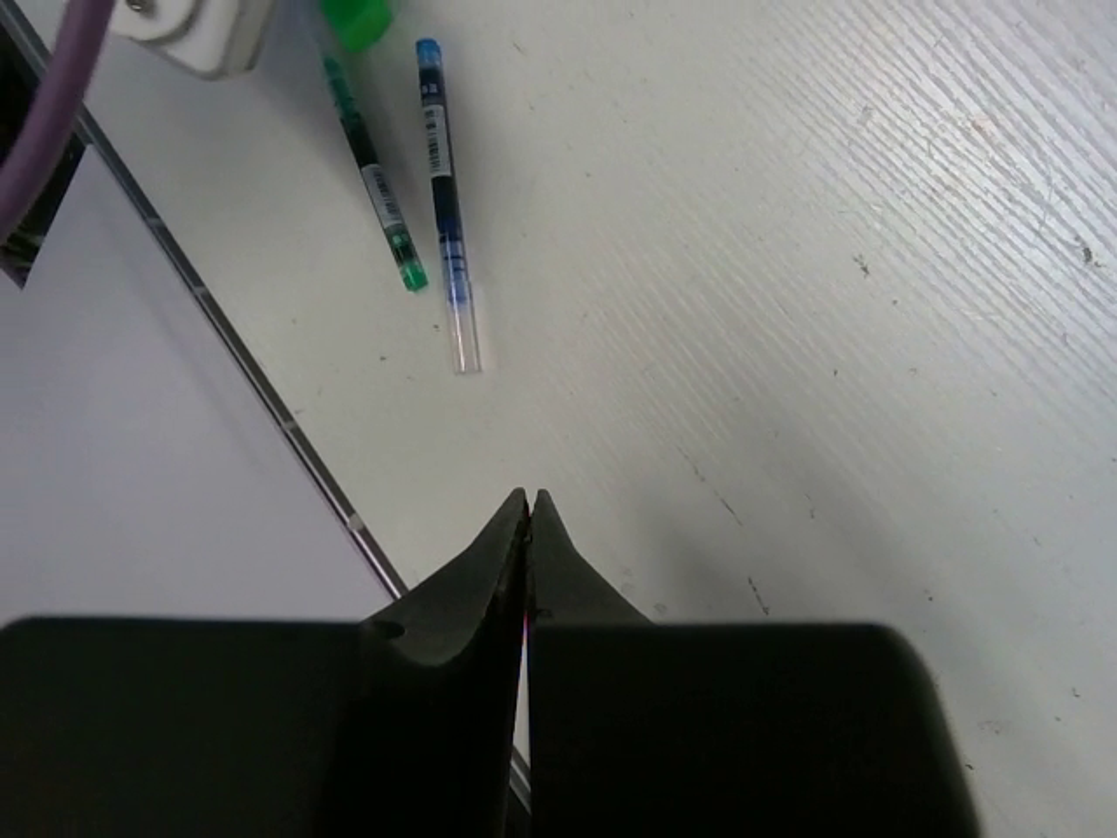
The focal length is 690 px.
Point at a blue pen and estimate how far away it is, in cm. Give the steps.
Pixel: (445, 210)
Edge pixels: (427, 39), (468, 371)
Span in the image = sqrt((468 - 427)^2 + (371 - 39)^2) = 335 px
Actual span ≈ 14.1 cm
Depth = focal length * actual span / span in the image = 690 * 14.1 / 335 = 29.0 cm
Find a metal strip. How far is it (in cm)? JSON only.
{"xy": [257, 377], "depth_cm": 36.6}
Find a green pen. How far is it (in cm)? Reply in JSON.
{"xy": [370, 166], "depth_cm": 30.5}
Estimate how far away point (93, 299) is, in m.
0.418
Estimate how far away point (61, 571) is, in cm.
47.8
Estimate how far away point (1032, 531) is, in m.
0.219
